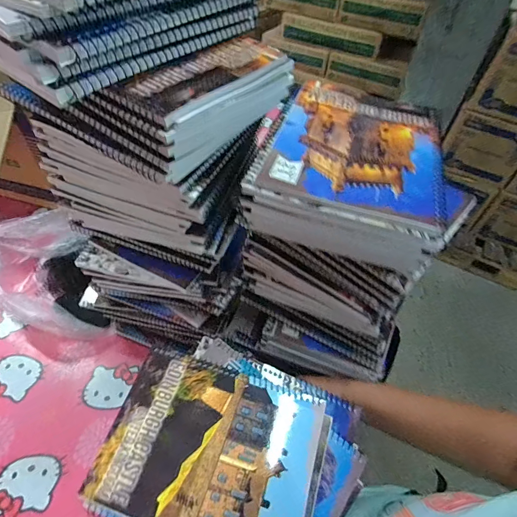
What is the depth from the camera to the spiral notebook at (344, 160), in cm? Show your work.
Opposite edges: (258, 145), (473, 206)
Real span across the line of sight ≈ 20.9 cm
Apparent span = √((473 − 258)² + (206 − 145)²) = 223 px
Focal length ≈ 340 px
Depth = focal length × real span ÷ apparent span = 340 × 20.9 ÷ 223 = 31.9 cm
